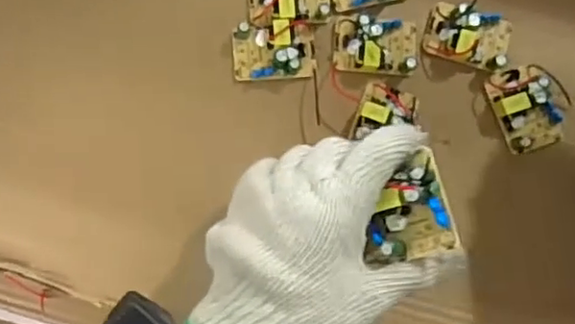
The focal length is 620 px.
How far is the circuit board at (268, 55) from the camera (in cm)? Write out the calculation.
Opposite edges: (231, 51), (315, 51)
Real span ≈ 5.3 cm
Span in pixels = 315 - 231 = 84 px
Depth = focal length × real span / span in pixels = 620 × 5.3 / 84 = 39.1 cm
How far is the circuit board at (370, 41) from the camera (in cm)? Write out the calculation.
Opposite edges: (332, 44), (419, 44)
Real span ≈ 5.6 cm
Span in pixels = 419 - 332 = 87 px
Depth = focal length × real span / span in pixels = 620 × 5.6 / 87 = 39.9 cm
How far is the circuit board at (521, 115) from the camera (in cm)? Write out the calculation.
Opposite edges: (510, 68), (544, 148)
Real span ≈ 5.4 cm
Span in pixels = √((544 - 510)² + (148 - 68)²) = 87 px
Depth = focal length × real span / span in pixels = 620 × 5.4 / 87 = 38.5 cm
